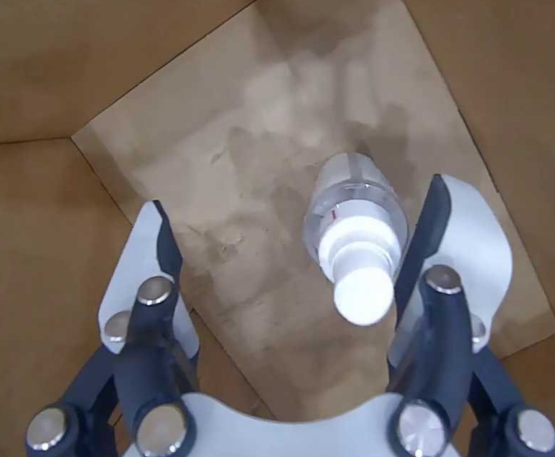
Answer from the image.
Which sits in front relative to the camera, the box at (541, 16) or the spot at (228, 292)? the box at (541, 16)
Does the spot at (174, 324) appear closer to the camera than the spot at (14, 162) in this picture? yes
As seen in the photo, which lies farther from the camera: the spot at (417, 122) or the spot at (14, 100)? the spot at (417, 122)
